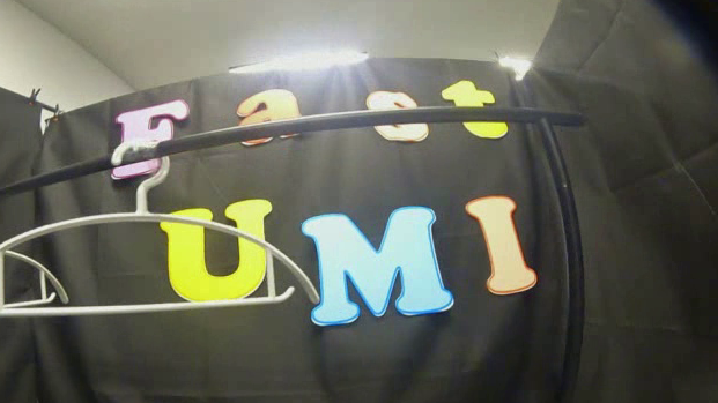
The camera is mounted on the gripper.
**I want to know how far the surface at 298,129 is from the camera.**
It's about 0.344 m away.

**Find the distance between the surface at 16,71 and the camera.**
Maybe 1.153 m.

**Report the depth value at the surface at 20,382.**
It's roughly 0.575 m from the lens.

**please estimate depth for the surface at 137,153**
0.323 m from the camera.

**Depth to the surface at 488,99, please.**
Somewhere near 1.226 m.

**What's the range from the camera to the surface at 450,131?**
About 1.144 m.

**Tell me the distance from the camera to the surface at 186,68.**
2.576 m or so.

